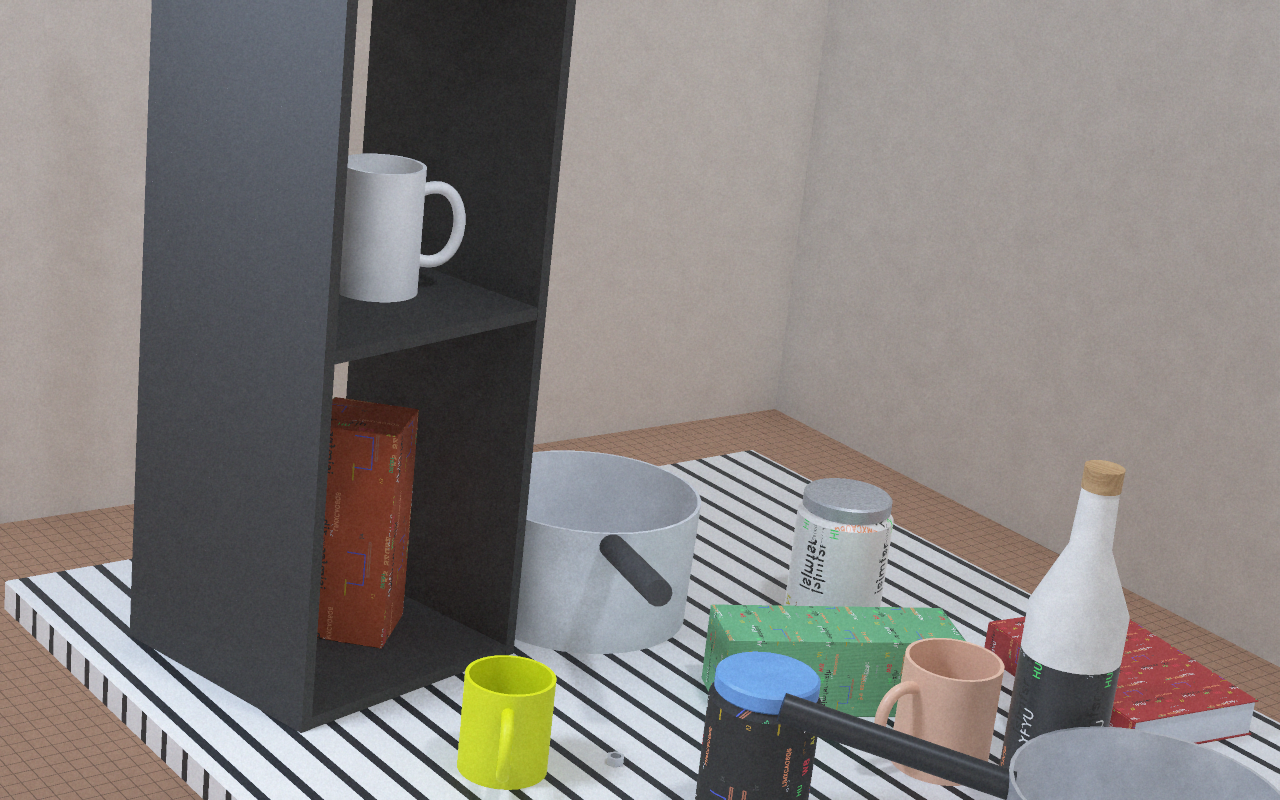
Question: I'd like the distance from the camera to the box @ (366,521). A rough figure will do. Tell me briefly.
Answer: The estimated depth of the box @ (366,521) from the camera is 1.9 metres.

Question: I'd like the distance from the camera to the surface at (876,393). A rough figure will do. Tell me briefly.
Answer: The estimated depth of the surface at (876,393) from the camera is 5.2 metres.

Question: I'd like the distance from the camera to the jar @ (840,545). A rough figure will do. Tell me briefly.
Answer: The estimated depth of the jar @ (840,545) from the camera is 2.0 metres.

